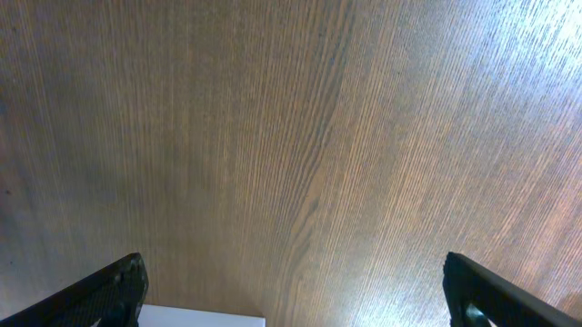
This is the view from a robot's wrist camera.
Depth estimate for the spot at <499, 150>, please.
10.1 in.
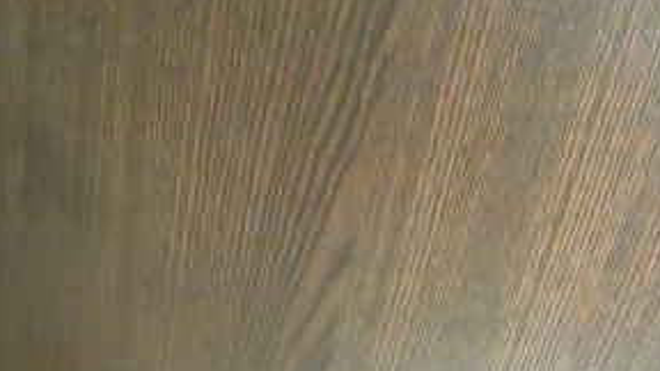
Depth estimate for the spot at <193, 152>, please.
11.1 in.
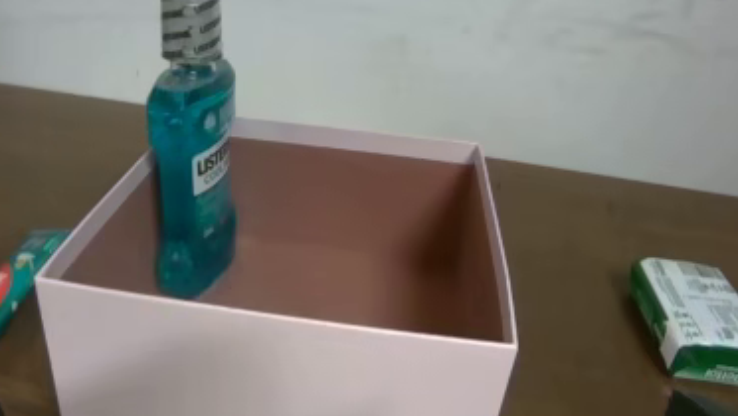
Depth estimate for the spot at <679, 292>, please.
16.0 in.
